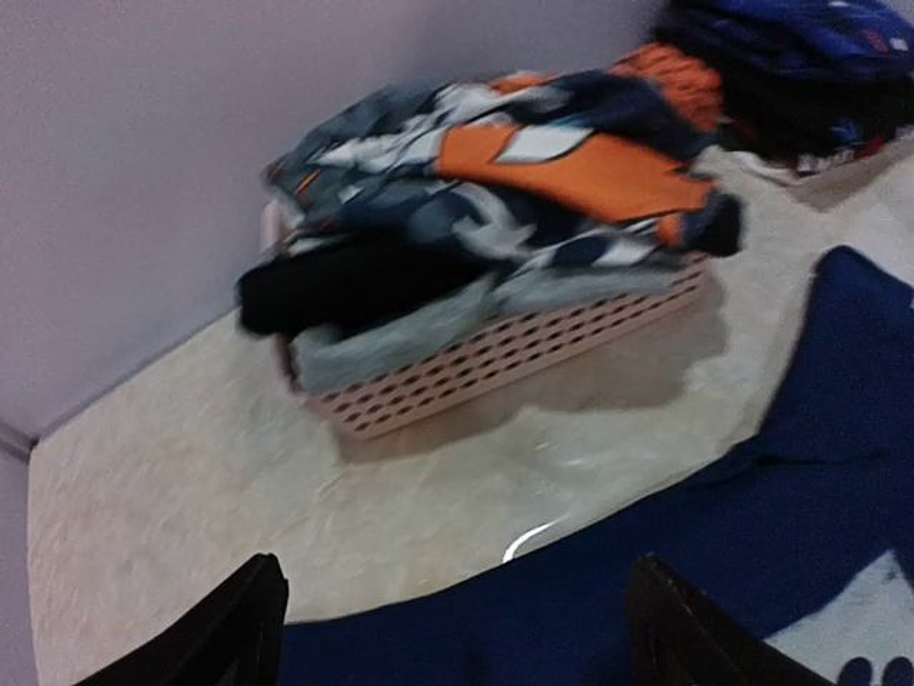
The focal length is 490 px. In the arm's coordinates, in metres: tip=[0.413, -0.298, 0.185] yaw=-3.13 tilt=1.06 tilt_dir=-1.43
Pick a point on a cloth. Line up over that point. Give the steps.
Cloth: pixel (791, 36)
Where the gripper would land: (527, 614)
Error right in the picture ≈ 0.266 m
Error up in the picture ≈ 0.342 m
Picture right, in the arm's axes = (cos(yaw), sin(yaw)) = (cos(-3.13), sin(-3.13)) = (-1.000, -0.012)
Picture up, in the arm's axes = (-sin(yaw), cos(yaw)) = (0.012, -1.000)
Move = error right × picture right + error up × picture up = 0.266 × (-1.000, -0.012) + 0.342 × (0.012, -1.000) = (-0.262, -0.345) m
Goal = tip + move = (0.413, -0.298) + (-0.262, -0.345) = (0.151, -0.643) m
Distance to move = √((-0.262)² + (-0.345)²) = 0.433 m
Lined up before the move (within 0.02 m)? 0.433 ≥ 0.02, so no
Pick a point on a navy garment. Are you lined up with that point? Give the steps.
Navy garment: pixel (773, 528)
Where the gripper would land: (527, 614)
Error right in the picture ≈ 0.147 m
Error up in the picture ≈ 0.028 m
Picture right, in the arm's axes = (cos(yaw), sin(yaw)) = (cos(-3.13), sin(-3.13)) = (-1.000, -0.012)
Picture up, in the arm's axes = (-sin(yaw), cos(yaw)) = (0.012, -1.000)
Move = error right × picture right + error up × picture up = 0.147 × (-1.000, -0.012) + 0.028 × (0.012, -1.000) = (-0.147, -0.030) m
Goal = tip + move = (0.413, -0.298) + (-0.147, -0.030) = (0.266, -0.328) m
Distance to move = √((-0.147)² + (-0.030)²) = 0.150 m
Lined up (within 0.02 m)? 0.150 ≥ 0.02, so no
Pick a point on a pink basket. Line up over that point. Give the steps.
Pink basket: pixel (519, 346)
Where the gripper would land: (527, 614)
Error right in the picture ≈ 0.008 m
Error up in the picture ≈ 0.150 m
Picture right, in the arm's axes = (cos(yaw), sin(yaw)) = (cos(-3.13), sin(-3.13)) = (-1.000, -0.012)
Picture up, in the arm's axes = (-sin(yaw), cos(yaw)) = (0.012, -1.000)
Move = error right × picture right + error up × picture up = 0.008 × (-1.000, -0.012) + 0.150 × (0.012, -1.000) = (-0.006, -0.150) m
Goal = tip + move = (0.413, -0.298) + (-0.006, -0.150) = (0.407, -0.448) m
Distance to move = √((-0.006)² + (-0.150)²) = 0.150 m
Lined up before the move (within 0.02 m)? 0.150 ≥ 0.02, so no
